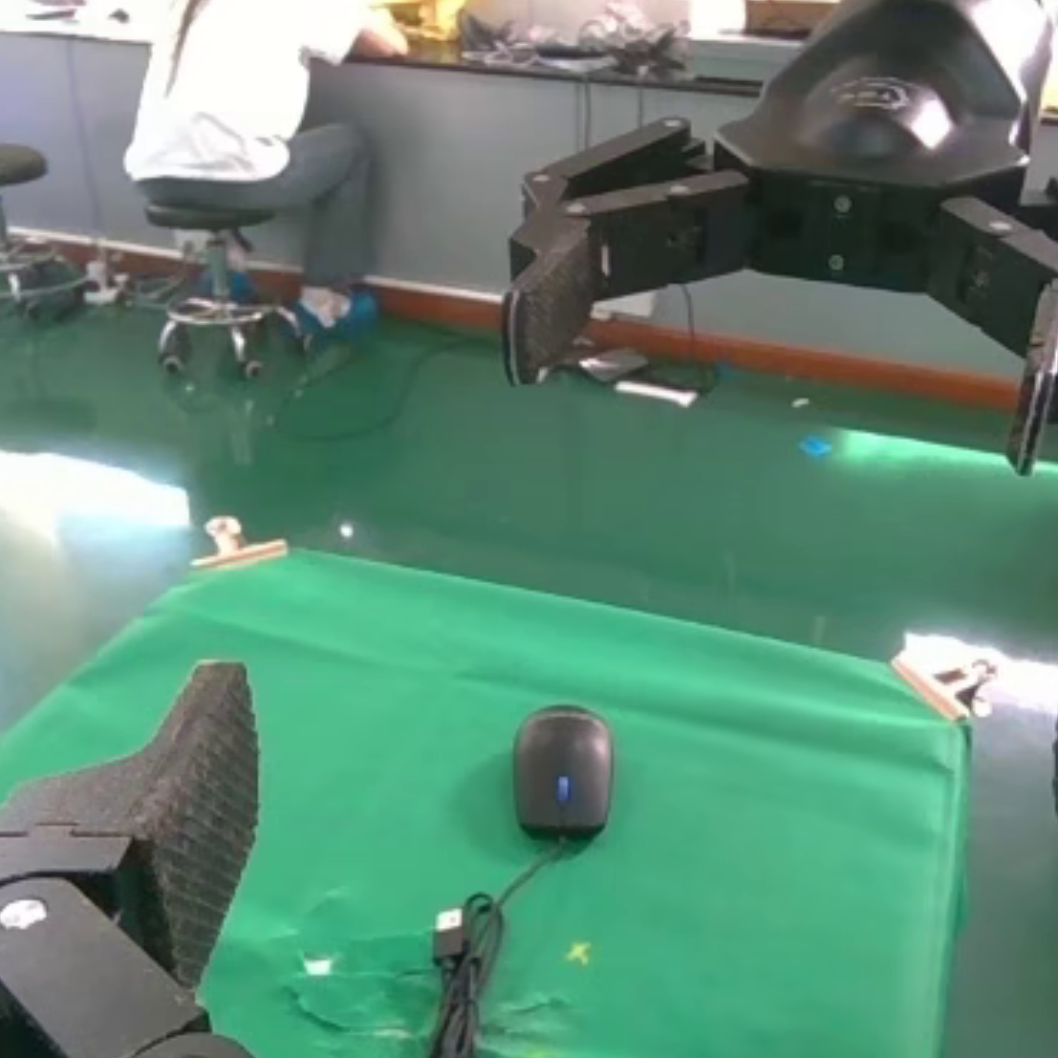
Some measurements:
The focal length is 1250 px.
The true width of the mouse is 58 millimetres.
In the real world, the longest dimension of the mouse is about 81 millimetres.
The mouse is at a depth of 746 millimetres.
